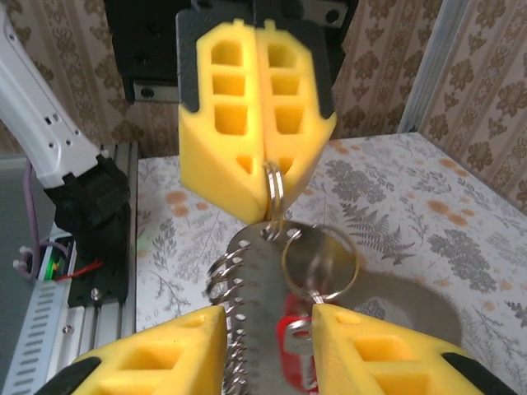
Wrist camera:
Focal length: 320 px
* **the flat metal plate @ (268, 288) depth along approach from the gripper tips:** 1.1 cm.
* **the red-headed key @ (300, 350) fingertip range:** 2.1 cm.
